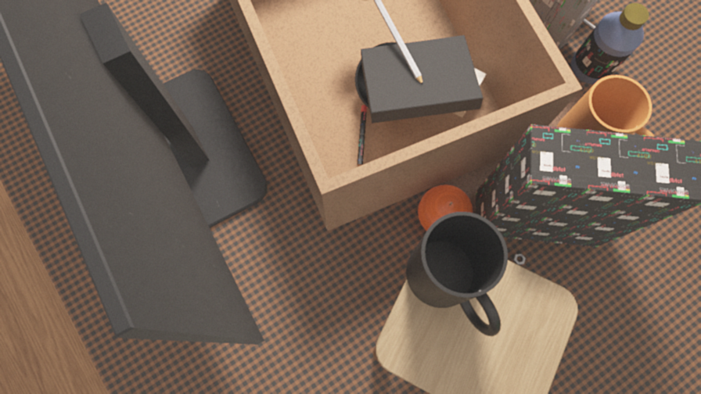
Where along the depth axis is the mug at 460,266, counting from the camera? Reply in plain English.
Around 0.538 m.
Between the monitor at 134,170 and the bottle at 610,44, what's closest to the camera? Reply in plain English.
the monitor
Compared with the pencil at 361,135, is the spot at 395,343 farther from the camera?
No
